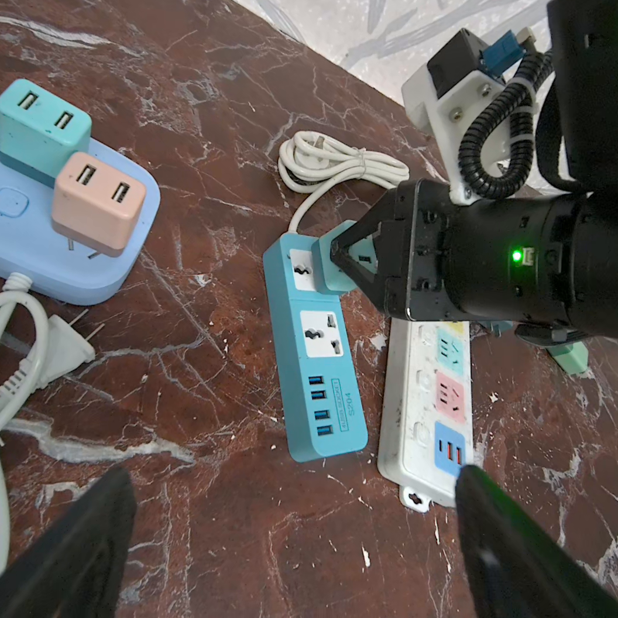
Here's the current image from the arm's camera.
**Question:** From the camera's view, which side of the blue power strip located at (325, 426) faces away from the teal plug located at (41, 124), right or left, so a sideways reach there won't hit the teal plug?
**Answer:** right

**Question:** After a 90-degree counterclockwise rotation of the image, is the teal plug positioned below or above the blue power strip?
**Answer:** below

